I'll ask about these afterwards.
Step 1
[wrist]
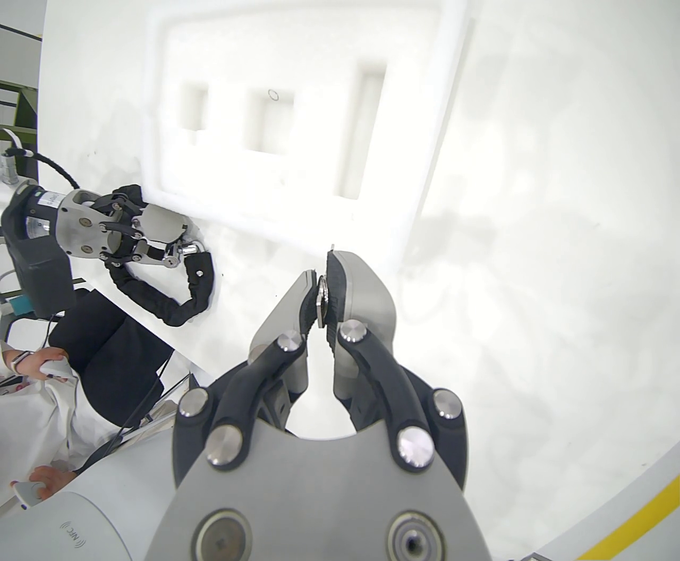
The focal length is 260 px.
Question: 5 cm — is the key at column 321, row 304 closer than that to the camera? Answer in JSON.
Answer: {"value": false}

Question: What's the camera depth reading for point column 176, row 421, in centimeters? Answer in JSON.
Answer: {"value_cm": 6.9}

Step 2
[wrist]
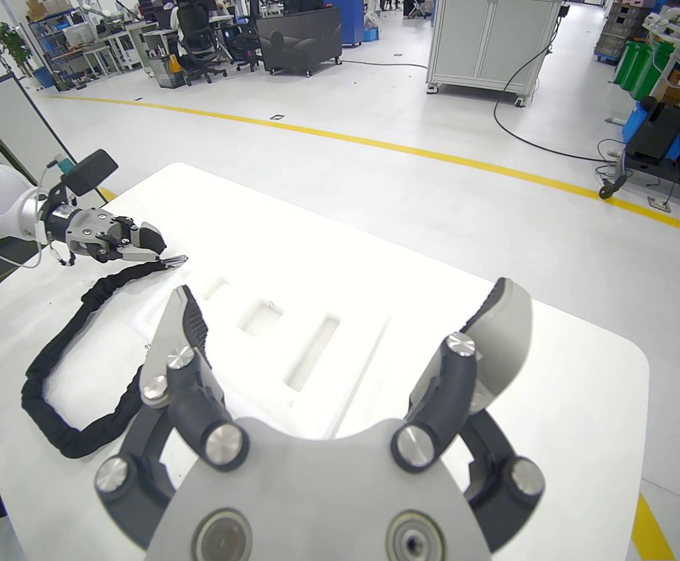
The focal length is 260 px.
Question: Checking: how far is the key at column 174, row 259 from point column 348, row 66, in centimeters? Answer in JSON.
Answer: {"value_cm": 409.9}

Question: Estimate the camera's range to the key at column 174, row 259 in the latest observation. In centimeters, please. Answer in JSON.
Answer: {"value_cm": 44.9}

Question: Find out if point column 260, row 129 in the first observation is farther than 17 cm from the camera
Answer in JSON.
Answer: {"value": true}

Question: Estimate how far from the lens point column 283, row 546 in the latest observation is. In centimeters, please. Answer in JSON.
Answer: {"value_cm": 4.3}

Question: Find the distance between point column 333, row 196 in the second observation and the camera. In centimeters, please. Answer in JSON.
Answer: {"value_cm": 156.4}

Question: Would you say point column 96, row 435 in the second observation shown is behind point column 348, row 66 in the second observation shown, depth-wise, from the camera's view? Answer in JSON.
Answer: {"value": false}

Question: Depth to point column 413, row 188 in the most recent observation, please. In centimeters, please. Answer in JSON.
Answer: {"value_cm": 153.1}

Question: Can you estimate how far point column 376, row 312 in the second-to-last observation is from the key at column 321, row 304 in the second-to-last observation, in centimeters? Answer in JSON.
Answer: {"value_cm": 3.0}

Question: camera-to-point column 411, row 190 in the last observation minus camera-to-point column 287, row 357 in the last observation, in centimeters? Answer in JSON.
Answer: {"value_cm": 122.9}

